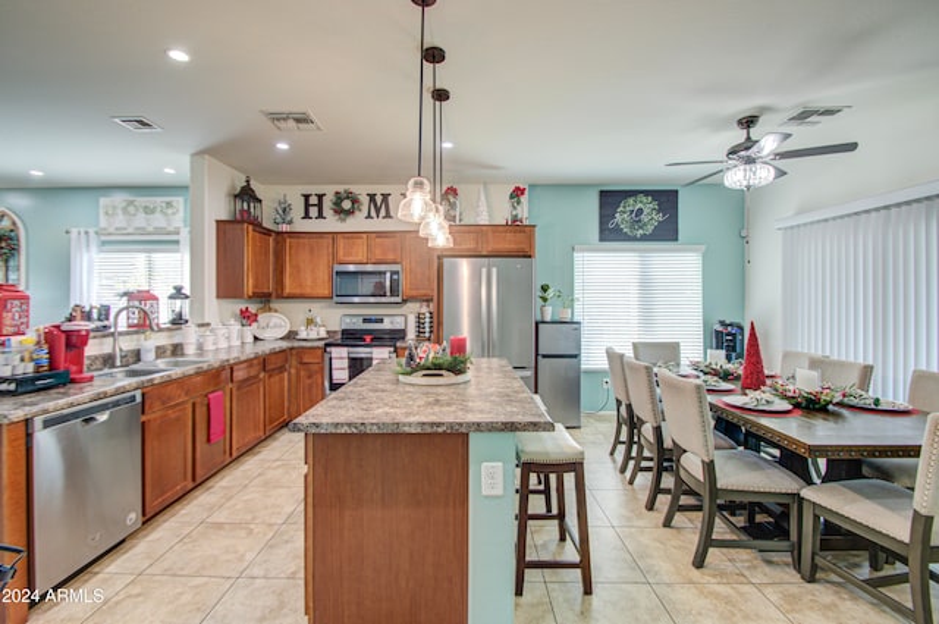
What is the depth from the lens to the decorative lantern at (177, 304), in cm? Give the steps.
Opposite edges: (178, 284), (178, 325)
True size parallel to the image plane ≈ 41.9 cm
Apparent size = 325 − 284 = 41 px
Focal length ≈ 430 px
Distance from the camera = focal length × true size ÷ apparent size = 430 × 41.9 ÷ 41 = 439.4 cm
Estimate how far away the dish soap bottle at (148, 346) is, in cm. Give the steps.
Opposite edges: (148, 331), (148, 362)
True size parallel to the image plane ≈ 23.9 cm
Apparent size = 362 − 331 = 31 px
Distance from the camera = focal length × true size ÷ apparent size = 430 × 23.9 ÷ 31 = 331.5 cm
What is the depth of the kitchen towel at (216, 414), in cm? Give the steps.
Opposite edges: (216, 391), (216, 442)
True size parallel to the image plane ≈ 38.7 cm
Apparent size = 442 − 391 = 51 px
Distance from the camera = focal length × true size ÷ apparent size = 430 × 38.7 ÷ 51 = 326.3 cm
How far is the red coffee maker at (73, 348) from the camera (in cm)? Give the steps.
Opposite edges: (73, 321), (82, 382)
True size parallel to the image plane ≈ 34.5 cm
Apparent size = √((82 − 73)² + (382 − 321)²) = 62 px
Distance from the camera = focal length × true size ÷ apparent size = 430 × 34.5 ÷ 62 = 239.3 cm
